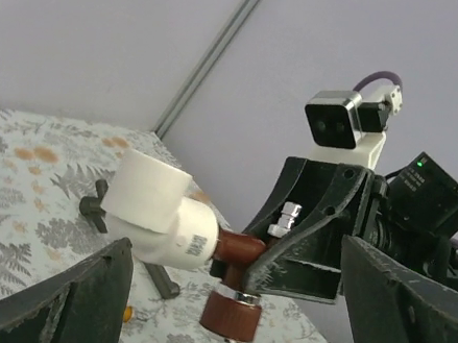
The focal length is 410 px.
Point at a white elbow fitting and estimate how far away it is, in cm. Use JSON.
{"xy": [171, 229], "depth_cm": 19.2}
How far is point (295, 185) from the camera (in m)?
0.320
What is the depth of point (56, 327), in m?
0.087
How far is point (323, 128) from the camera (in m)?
0.331
